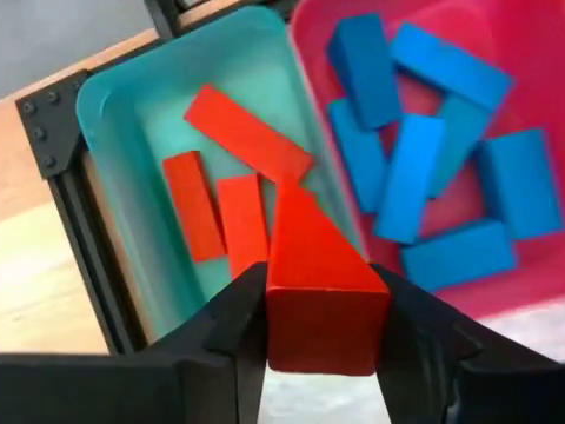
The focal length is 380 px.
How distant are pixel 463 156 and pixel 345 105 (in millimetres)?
80

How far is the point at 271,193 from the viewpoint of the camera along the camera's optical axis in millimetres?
267

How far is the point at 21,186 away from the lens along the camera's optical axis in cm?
29.9

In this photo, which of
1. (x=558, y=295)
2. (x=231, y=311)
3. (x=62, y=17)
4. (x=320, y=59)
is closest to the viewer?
(x=231, y=311)

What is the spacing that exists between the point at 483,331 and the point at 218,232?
0.21 m

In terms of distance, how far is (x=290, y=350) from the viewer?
3.39 inches

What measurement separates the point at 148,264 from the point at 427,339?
0.20 m

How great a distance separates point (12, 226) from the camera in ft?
0.99

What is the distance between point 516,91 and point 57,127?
30.6 cm

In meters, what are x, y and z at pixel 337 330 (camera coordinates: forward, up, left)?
(0.084, -0.026, -0.012)

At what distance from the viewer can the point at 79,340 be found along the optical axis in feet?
0.99

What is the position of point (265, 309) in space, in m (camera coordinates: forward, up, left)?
(0.086, -0.022, 0.004)

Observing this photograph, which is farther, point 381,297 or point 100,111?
point 100,111

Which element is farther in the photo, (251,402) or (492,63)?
(492,63)

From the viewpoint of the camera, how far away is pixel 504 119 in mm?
246

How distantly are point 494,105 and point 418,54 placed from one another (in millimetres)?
56

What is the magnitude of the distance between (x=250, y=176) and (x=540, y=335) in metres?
0.22

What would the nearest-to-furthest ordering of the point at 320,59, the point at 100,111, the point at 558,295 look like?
1. the point at 558,295
2. the point at 100,111
3. the point at 320,59

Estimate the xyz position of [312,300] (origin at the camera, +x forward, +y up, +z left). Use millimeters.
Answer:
(81, -19, -6)

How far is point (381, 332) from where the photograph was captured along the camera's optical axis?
0.09 metres

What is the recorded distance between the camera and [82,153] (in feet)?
0.93

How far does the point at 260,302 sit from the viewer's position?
0.269 ft
